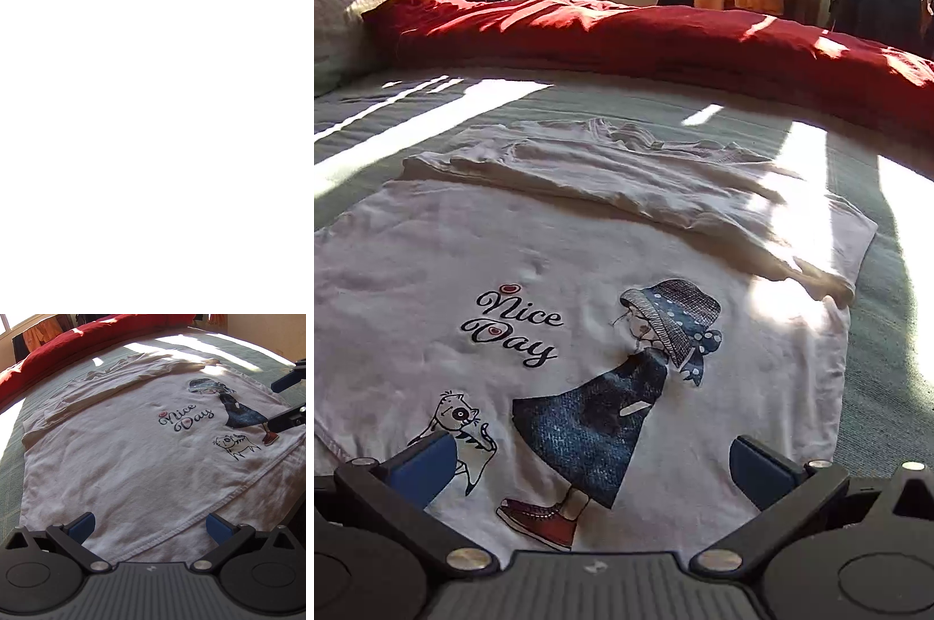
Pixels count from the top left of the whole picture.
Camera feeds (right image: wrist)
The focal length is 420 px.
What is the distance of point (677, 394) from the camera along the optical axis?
227 mm

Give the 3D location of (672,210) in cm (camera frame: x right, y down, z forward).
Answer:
(4.0, -8.0, 33.7)

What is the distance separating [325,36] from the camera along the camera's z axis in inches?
32.71

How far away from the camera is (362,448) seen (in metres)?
0.190

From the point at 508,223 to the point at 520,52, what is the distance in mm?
718

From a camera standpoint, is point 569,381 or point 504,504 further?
point 569,381

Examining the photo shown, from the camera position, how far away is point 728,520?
180 millimetres

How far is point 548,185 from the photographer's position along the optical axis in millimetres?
370

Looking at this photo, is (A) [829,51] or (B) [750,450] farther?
(A) [829,51]

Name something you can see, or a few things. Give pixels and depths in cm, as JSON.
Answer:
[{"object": "red duvet", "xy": [724, 45], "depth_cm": 66.6}]

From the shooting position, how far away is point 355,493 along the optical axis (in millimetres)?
65

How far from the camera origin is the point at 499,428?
0.207 m

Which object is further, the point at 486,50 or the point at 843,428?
the point at 486,50

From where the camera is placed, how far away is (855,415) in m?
0.223

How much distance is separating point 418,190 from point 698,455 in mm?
364

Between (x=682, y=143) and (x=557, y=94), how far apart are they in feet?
1.002

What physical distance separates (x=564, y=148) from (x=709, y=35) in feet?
1.555

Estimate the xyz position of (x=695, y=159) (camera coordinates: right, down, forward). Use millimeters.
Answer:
(79, -164, 437)
